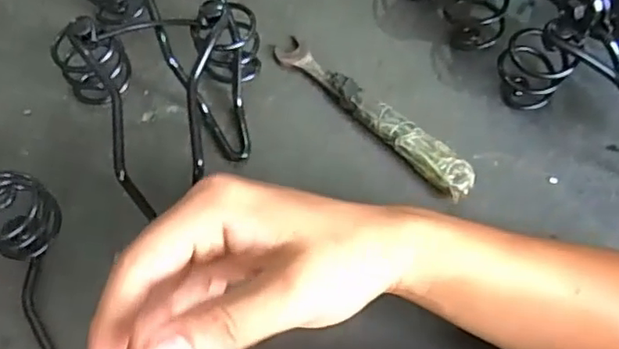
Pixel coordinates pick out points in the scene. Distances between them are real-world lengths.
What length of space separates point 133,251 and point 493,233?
168 mm

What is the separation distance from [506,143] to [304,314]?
23.7 cm

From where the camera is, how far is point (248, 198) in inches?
10.10

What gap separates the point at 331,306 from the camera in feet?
0.823

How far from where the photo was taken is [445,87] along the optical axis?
1.442ft

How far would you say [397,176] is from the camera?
1.334 ft

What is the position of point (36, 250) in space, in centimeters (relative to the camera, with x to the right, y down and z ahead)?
(-16.8, 4.6, 37.9)

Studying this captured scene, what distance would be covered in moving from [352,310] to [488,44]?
10.46 inches

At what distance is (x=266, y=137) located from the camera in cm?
42.3

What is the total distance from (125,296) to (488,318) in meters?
0.171

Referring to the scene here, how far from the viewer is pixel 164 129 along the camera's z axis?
43.1 centimetres

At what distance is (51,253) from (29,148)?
0.263 ft

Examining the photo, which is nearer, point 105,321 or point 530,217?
point 105,321

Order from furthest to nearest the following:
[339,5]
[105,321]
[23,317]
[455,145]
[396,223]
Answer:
[339,5] > [455,145] > [23,317] > [396,223] > [105,321]

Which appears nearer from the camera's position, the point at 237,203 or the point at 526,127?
the point at 237,203

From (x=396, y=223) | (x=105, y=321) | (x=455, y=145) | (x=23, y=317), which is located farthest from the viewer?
(x=455, y=145)

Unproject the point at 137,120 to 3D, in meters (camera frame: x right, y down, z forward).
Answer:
(-0.119, -0.037, 0.427)

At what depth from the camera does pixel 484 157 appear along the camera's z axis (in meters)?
0.415

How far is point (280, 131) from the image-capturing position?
0.425 m

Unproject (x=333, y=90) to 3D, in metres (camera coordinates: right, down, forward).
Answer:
(0.017, -0.058, 0.428)

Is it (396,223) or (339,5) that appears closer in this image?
(396,223)

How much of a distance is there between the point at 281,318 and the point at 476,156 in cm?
22.7

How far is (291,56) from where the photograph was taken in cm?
44.5
